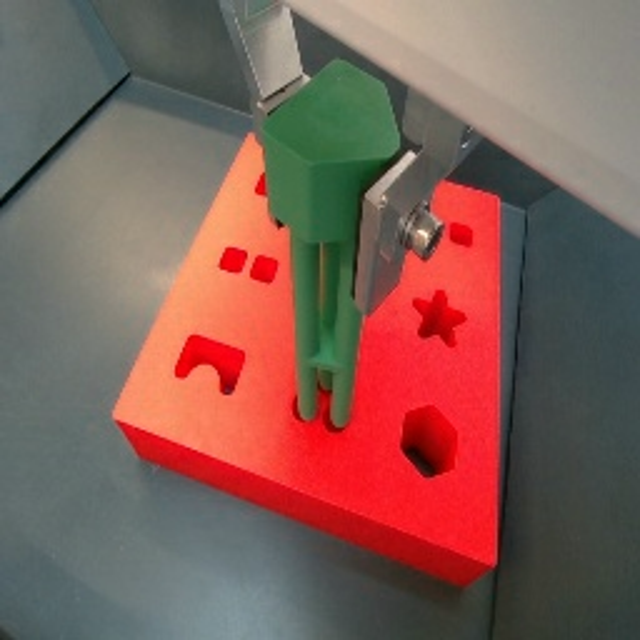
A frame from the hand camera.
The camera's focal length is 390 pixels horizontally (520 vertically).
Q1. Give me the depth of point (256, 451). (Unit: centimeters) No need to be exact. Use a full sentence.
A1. The range from the camera to point (256, 451) is 23 centimeters.

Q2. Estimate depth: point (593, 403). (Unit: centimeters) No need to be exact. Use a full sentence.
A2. The camera sees point (593, 403) at a depth of 25 centimeters.

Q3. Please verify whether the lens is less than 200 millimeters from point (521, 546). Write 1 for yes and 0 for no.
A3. 0

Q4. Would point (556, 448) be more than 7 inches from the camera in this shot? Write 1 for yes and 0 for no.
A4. 1

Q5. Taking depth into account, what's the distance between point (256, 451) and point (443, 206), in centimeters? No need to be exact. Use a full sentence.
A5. The 3D distance between point (256, 451) and point (443, 206) comes to 21 centimeters.

